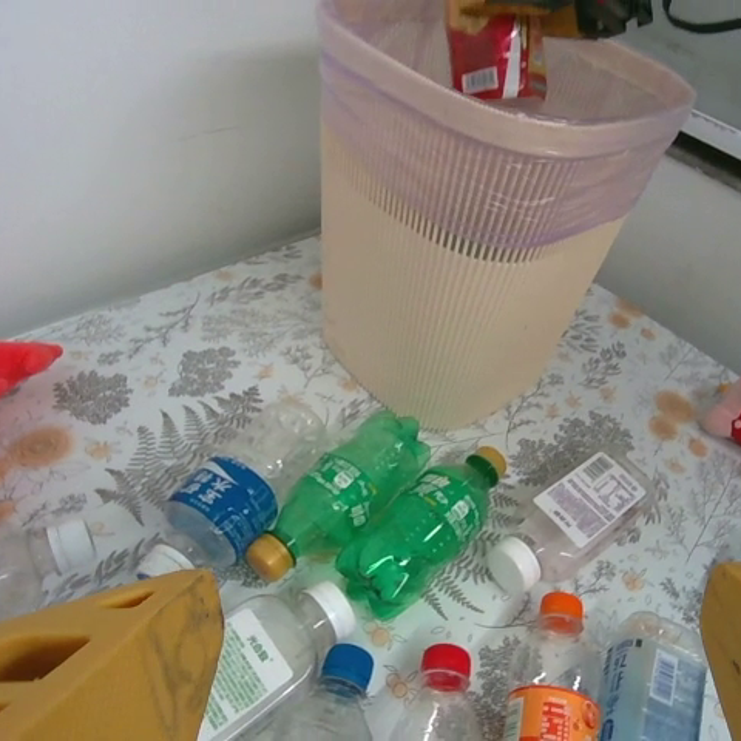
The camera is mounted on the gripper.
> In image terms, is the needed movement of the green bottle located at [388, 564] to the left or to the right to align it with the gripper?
Right.
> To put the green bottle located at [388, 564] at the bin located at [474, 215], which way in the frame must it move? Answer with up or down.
Up.
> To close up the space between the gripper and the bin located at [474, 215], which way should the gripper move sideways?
Right.
